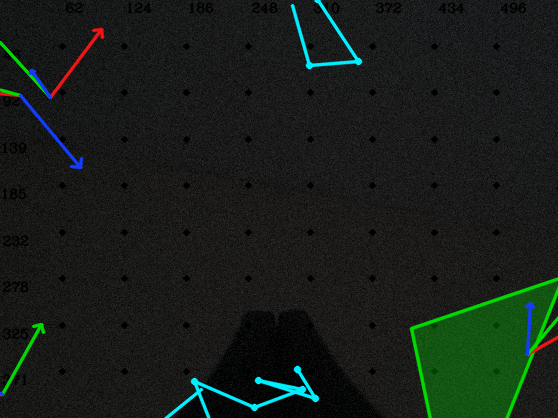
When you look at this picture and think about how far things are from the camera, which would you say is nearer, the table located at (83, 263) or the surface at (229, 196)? the table located at (83, 263)
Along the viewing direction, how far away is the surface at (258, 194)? 0.708 m
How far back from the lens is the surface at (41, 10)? 0.705 m
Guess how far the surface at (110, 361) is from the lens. 0.432 m
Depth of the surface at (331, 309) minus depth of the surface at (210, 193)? -0.187 m
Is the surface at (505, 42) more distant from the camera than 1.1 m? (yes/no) no
